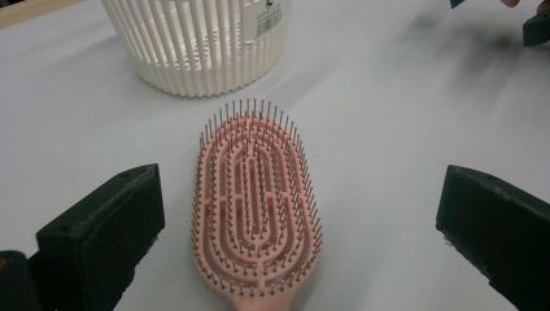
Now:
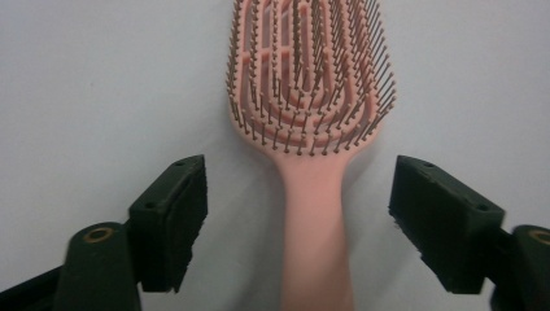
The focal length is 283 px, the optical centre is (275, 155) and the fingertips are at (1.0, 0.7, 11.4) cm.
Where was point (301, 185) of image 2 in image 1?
out of view
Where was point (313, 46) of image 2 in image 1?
[260, 192]
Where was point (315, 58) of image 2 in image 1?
[262, 204]
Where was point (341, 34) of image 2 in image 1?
[282, 179]
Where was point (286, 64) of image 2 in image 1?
[239, 210]
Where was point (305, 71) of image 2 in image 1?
[254, 216]
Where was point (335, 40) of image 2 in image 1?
[277, 186]
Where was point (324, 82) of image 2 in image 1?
[270, 224]
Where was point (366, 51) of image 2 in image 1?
[302, 191]
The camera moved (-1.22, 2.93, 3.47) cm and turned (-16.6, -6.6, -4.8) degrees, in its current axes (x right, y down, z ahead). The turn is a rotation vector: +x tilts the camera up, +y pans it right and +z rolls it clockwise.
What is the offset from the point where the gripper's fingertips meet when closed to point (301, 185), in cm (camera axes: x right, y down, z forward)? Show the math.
Same point in image 1: out of view, so can't triangulate
Estimated depth: about 10.5 cm
Right of the camera = (x - centre x) * depth / focal length = (301 - 275) * 10.5 / 283 = 1.0 cm
Down from the camera = (y - centre y) * depth / focal length = (185 - 155) * 10.5 / 283 = 1.1 cm
Offset = (right, down, depth) - fingertips = (1.0, 1.1, 10.5) - (1.0, 0.7, 11.4) = (0.0, 0.4, -0.9) cm
If I closed now, would that point be between the fingertips? yes
